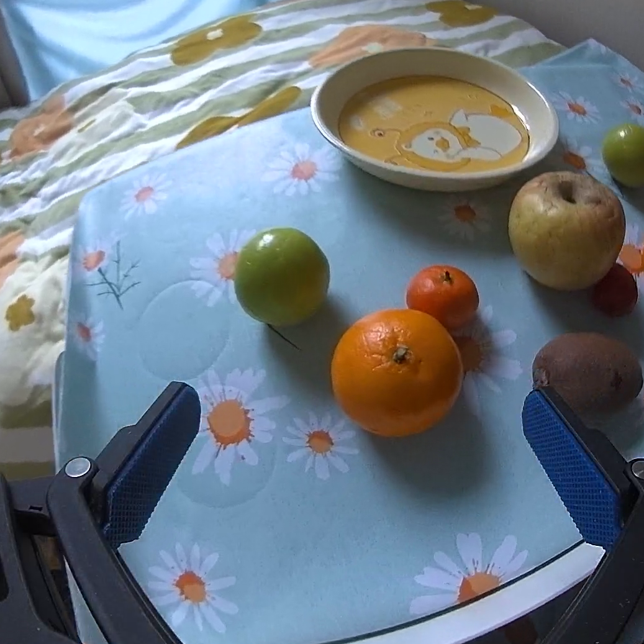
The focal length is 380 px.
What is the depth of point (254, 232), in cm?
25.6
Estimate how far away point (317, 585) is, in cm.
13.9
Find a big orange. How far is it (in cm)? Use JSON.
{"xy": [395, 363], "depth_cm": 15.4}
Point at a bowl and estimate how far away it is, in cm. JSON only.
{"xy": [457, 122], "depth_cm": 30.1}
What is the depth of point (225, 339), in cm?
21.4
